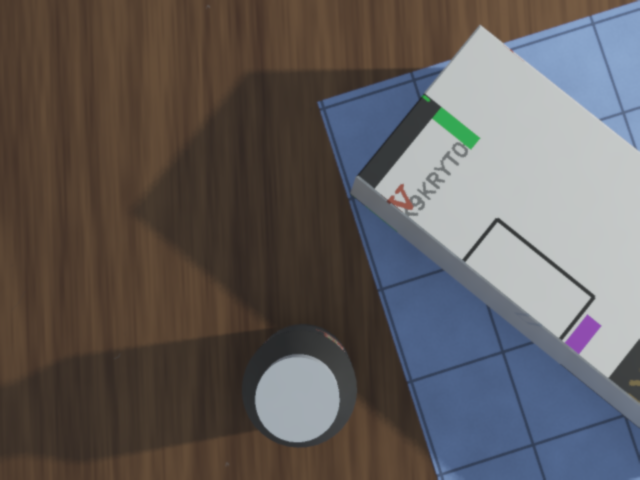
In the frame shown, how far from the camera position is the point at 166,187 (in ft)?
1.281

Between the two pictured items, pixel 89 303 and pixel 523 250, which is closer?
pixel 523 250

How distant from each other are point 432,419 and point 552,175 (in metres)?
0.130

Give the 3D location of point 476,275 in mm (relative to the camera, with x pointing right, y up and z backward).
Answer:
(62, -14, -327)

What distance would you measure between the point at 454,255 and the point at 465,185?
0.028 m

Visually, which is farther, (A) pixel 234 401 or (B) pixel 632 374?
(A) pixel 234 401

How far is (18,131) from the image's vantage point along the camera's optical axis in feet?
1.286

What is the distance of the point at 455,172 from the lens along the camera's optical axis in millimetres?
325

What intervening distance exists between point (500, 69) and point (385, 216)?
0.269ft

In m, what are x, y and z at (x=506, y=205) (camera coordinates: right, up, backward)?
(0.073, 0.014, -0.325)

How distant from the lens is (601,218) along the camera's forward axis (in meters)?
0.324

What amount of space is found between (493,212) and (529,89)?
51mm

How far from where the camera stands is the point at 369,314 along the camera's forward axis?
38.7 cm

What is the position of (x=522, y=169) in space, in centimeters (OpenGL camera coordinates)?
(8.0, 2.8, -32.5)

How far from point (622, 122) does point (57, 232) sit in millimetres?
272

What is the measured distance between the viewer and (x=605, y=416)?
38.4cm

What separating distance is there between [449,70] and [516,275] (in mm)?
85

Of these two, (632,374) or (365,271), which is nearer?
(632,374)

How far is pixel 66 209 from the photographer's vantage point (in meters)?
0.390

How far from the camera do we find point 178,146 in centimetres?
39.2

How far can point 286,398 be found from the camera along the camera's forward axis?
295 millimetres
